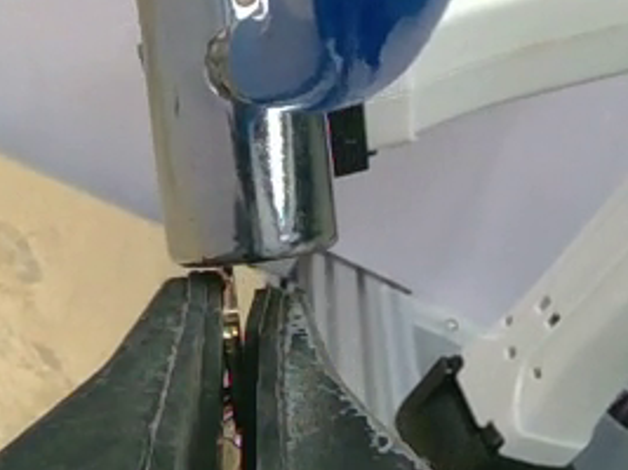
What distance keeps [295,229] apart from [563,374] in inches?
14.81

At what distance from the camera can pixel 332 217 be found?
5.75 inches

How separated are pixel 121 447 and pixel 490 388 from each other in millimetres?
446

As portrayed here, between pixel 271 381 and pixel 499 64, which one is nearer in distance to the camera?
pixel 271 381

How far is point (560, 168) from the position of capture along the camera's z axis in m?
0.799

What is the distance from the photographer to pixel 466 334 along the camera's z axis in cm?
86.3

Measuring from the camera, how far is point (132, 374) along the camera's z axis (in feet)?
0.340

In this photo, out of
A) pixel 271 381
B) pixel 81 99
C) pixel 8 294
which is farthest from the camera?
pixel 81 99

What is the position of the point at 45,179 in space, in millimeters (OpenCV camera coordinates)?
(-195, -41, 734)

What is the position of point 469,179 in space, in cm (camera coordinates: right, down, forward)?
(12.2, -4.5, 80.7)

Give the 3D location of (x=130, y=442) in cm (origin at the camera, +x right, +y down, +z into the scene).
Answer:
(-1.6, 1.7, 8.7)

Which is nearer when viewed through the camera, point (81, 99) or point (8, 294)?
point (8, 294)

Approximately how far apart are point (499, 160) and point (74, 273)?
1.111 ft

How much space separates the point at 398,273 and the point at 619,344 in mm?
389

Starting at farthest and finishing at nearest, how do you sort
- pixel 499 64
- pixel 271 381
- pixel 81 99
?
pixel 81 99
pixel 499 64
pixel 271 381

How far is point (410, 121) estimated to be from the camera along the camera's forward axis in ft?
1.135

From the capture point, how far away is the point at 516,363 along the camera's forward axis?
1.662ft

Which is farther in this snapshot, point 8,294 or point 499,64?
point 8,294

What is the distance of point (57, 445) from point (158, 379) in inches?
0.66

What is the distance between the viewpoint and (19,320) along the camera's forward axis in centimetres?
61.5

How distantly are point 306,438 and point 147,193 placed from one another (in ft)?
2.373

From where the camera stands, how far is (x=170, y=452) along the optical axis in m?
0.086

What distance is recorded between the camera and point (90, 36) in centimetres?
72.2
